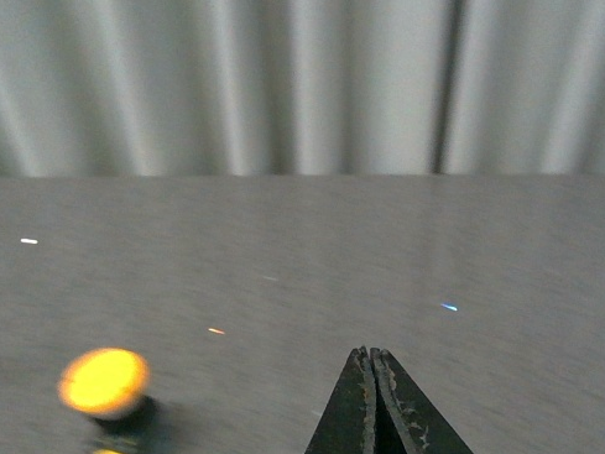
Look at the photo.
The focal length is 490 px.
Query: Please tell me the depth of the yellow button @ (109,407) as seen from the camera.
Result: 9.5 in
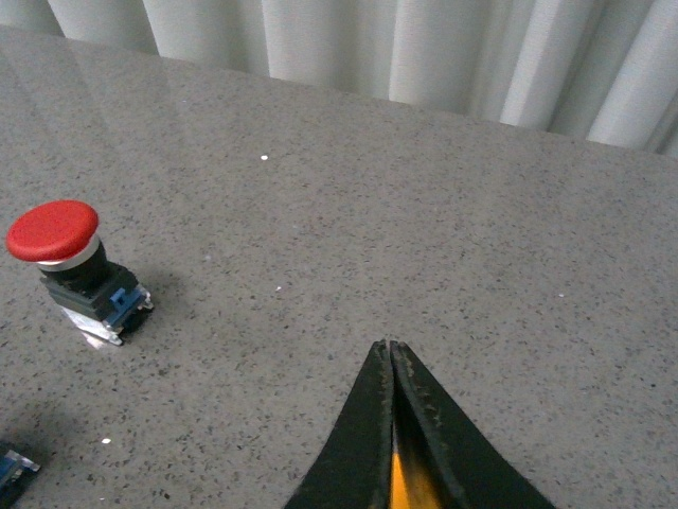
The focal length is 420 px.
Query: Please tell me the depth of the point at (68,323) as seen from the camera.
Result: 9.7 in
